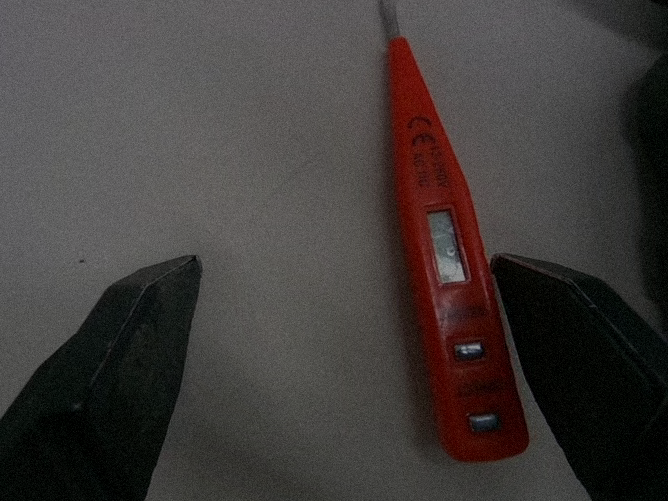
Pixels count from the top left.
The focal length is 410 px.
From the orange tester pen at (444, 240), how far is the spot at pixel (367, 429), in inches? 1.9 inches
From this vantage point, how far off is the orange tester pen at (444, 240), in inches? 3.8 inches
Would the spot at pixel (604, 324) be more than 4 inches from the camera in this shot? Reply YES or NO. NO
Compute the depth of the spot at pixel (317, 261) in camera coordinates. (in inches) 4.1 inches
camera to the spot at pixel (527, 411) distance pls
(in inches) 3.8 inches
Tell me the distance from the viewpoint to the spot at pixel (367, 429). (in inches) 3.8 inches
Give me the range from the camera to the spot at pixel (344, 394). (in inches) 3.8 inches
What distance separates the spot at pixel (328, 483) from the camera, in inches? 3.6 inches
